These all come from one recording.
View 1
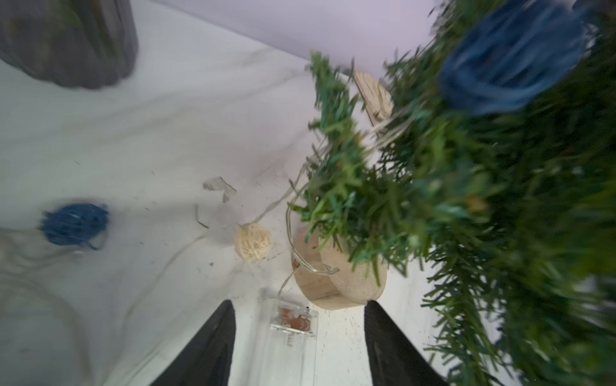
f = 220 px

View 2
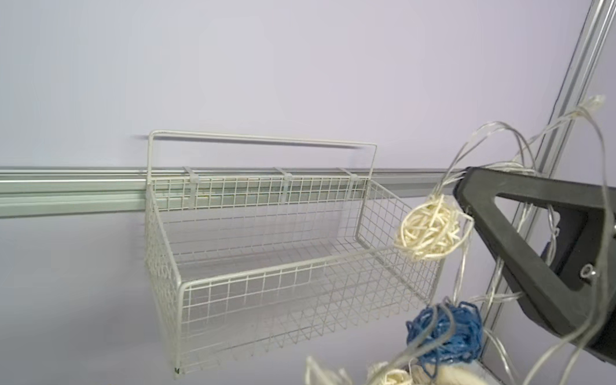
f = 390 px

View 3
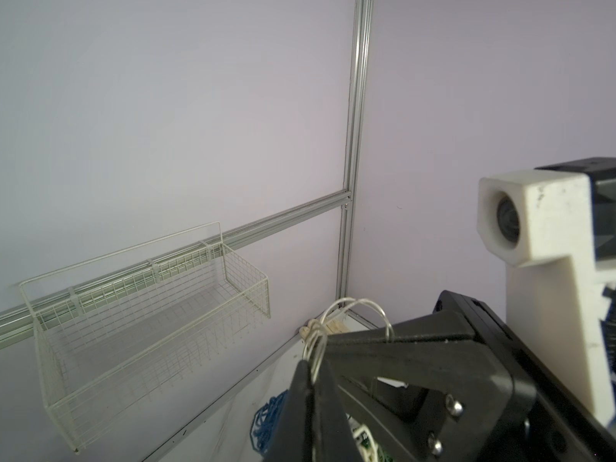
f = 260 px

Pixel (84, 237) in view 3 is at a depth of 37 centimetres.
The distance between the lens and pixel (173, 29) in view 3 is 37 centimetres.
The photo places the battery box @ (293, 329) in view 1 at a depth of 19 centimetres.
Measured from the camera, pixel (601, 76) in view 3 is 40 centimetres away.
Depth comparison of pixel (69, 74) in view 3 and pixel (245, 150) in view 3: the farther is pixel (245, 150) in view 3.
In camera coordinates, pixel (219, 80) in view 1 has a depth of 30 centimetres.
